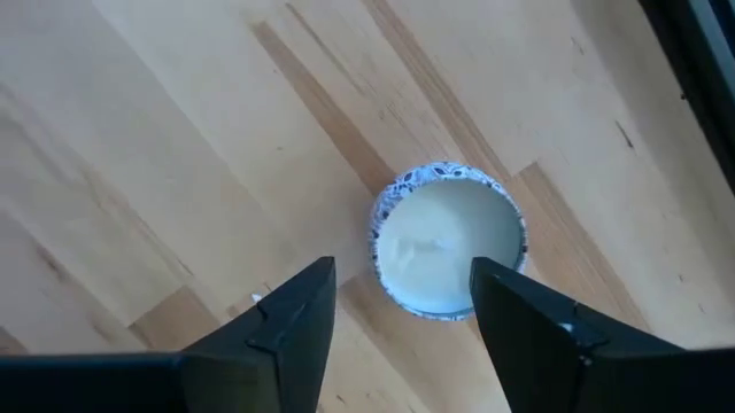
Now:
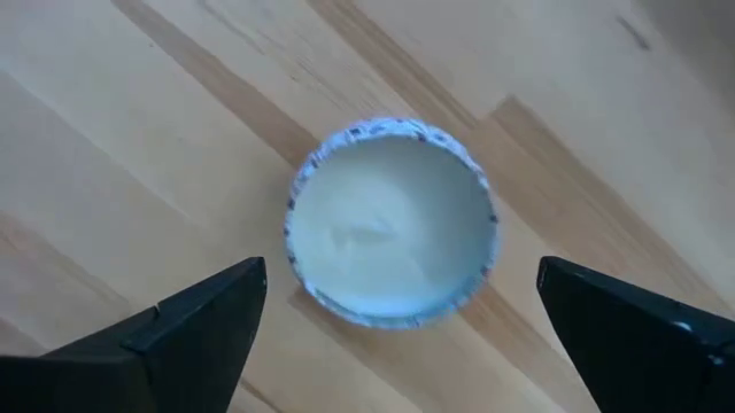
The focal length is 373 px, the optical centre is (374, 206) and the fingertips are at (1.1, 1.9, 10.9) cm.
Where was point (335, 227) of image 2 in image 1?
[405, 239]
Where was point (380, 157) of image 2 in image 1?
[456, 192]
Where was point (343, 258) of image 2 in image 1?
[410, 262]
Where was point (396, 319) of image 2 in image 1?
[440, 314]
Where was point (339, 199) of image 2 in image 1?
[416, 217]
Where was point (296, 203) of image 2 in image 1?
[389, 215]
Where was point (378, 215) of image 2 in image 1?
[440, 234]
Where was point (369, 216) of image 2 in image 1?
[433, 234]
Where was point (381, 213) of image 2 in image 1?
[442, 234]
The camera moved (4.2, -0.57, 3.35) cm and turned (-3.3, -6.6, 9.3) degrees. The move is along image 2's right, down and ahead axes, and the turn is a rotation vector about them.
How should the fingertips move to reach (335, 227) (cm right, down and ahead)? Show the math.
Match in image 1: (405, 239)
Lens distortion: small
With the camera's turn undone = (405, 239) rotated by (3.3, 6.6, -9.3) degrees = (452, 209)
Parallax in x = 452 - 335 = 117 px
Pixels from centre = 452 - 374 = 78 px
Depth = (focal length × move right - pixels from centre × move ahead) / parallax = (373 × 4.2 - 78 × 3.35) / 117 = (1566.6 - 261.3) / 117 = 1305.3 / 117 = 11.2 cm
Right of the camera = (x - centre x) × depth / focal length = (335 - 374) × 11.2 / 373 = -1.2 cm
Down from the camera = (y - centre y) × depth / focal length = (227 - 206) × 11.2 / 373 = 0.6 cm
From the fingertips = (right, down, depth) - fingertips = (-1.2, 0.6, 11.2) - (1.1, 1.9, 10.9) = (-2.3, -1.3, 0.3) cm
Would the fingertips close on that exact spot? maybe
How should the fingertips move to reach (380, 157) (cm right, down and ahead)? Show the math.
Match in image 1: (456, 192)
Lens distortion: small
With the camera's turn undone = (456, 192) rotated by (3.3, 6.6, -9.3) degrees = (497, 153)
Parallax in x = 497 - 380 = 117 px
Pixels from centre = 497 - 374 = 123 px
Depth = (focal length × move right - pixels from centre × move ahead) / parallax = (373 × 4.2 - 123 × 3.35) / 117 = (1566.6 - 412.05) / 117 = 1154.55 / 117 = 9.9 cm
Right of the camera = (x - centre x) × depth / focal length = (380 - 374) × 9.9 / 373 = 0.2 cm
Down from the camera = (y - centre y) × depth / focal length = (157 - 206) × 9.9 / 373 = -1.3 cm
From the fingertips = (right, down, depth) - fingertips = (0.2, -1.3, 9.9) - (1.1, 1.9, 10.9) = (-0.9, -3.2, -1.0) cm
Would the fingertips close on that exact spot? no
